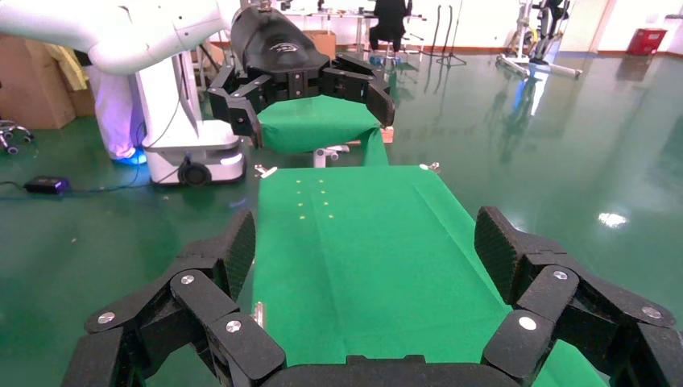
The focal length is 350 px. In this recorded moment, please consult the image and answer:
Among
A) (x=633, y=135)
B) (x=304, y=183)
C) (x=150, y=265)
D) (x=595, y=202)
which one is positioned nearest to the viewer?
(x=304, y=183)

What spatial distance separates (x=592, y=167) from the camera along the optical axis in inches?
92.61

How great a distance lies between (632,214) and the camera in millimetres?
1922

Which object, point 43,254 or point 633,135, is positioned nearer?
point 43,254

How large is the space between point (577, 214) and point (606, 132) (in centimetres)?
138.1

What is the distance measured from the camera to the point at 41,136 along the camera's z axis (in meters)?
2.539

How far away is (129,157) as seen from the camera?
216.7cm

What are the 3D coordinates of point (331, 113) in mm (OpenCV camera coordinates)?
(-56, -378, 1581)

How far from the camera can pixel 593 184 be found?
2173 mm

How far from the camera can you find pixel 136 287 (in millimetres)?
1374

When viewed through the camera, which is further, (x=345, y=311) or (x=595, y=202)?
(x=595, y=202)

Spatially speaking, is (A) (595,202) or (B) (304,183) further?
(A) (595,202)

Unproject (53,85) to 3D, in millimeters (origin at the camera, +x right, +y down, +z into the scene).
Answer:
(-2141, -822, 2565)

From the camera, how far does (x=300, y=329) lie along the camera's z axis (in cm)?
63.4

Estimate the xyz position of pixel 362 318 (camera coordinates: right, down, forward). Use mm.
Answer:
(36, 226, 659)

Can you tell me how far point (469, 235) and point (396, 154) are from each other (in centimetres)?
168.2

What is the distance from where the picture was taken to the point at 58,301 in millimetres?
1307

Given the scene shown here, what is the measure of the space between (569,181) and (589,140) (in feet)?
2.571

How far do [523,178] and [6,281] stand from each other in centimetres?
267.1

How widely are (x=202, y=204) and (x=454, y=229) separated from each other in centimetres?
140.8

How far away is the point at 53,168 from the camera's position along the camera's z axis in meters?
2.144

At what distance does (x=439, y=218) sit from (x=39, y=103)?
9.927ft

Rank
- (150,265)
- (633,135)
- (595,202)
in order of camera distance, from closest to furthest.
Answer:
(150,265)
(595,202)
(633,135)
